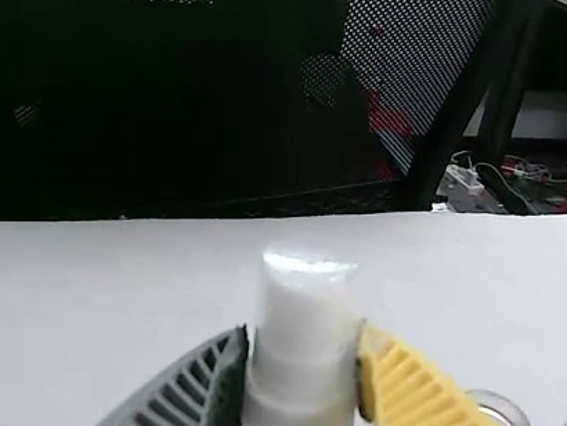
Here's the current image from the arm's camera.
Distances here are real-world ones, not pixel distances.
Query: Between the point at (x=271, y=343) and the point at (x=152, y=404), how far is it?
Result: 2.7 cm
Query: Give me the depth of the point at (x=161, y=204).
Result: 58.1 cm
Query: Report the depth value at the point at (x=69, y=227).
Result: 39.1 cm
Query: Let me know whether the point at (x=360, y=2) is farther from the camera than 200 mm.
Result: yes
